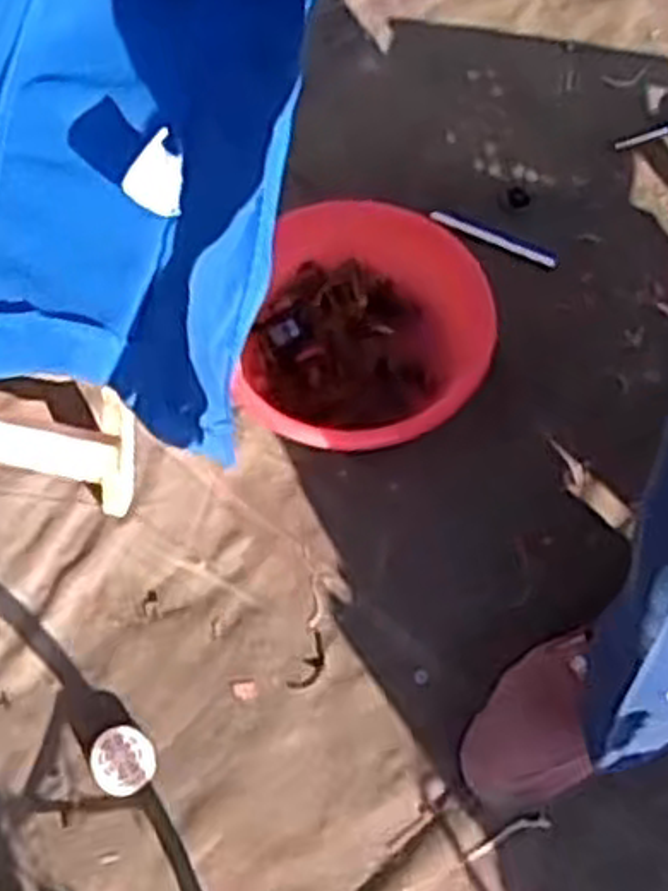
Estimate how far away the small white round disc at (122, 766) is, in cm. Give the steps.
Edges: (122, 724), (122, 800)
True size ≈ 6.4 cm
Size in pixels = 800 − 724 = 76 px
Focal length ≈ 1140 px
Depth = focal length × true size ÷ size in pixels = 1140 × 6.4 ÷ 76 = 96.0 cm
